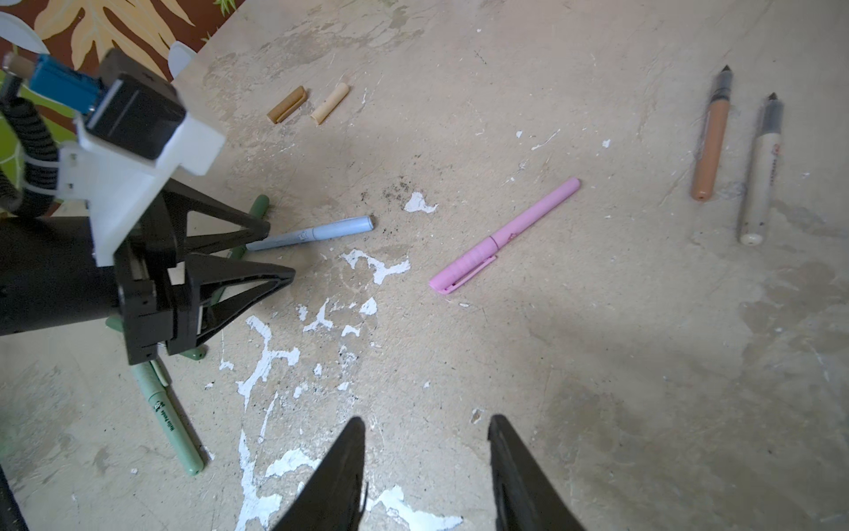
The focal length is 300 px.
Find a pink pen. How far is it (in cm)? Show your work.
Pixel: (452, 277)
Edge pixels: (435, 290), (579, 181)
Size in pixels = √((579 - 435)² + (290 - 181)²) = 181 px
Physical size ≈ 13.5 cm
Distance from the camera = focal length · physical size / size in pixels = 300 · 13.5 / 181 = 22.4 cm
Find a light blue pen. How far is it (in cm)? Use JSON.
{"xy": [352, 225], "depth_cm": 26.9}
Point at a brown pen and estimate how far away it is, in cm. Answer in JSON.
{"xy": [720, 100], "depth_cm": 22.3}
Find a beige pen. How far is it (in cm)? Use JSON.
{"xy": [767, 142], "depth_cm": 20.1}
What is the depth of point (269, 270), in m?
0.219
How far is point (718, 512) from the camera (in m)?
0.148
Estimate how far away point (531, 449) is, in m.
0.179
